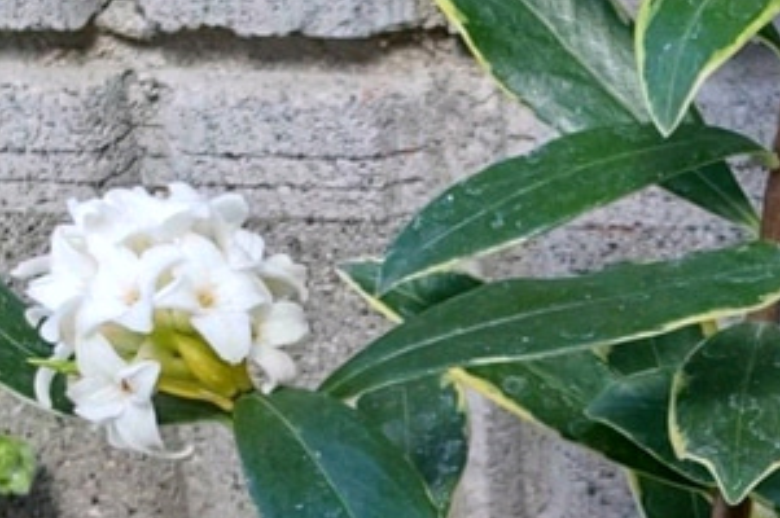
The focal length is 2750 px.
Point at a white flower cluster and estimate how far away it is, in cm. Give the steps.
Location: (161, 306)
Edges: (29, 319), (301, 291)
Apparent span = √((301 - 29)² + (319 - 291)²) = 273 px
Actual span ≈ 3.9 cm
Depth = focal length × actual span / apparent span = 2750 × 3.9 / 273 = 39.3 cm
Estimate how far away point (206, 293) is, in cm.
39.9
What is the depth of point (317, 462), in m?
0.40
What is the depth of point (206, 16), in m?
0.61
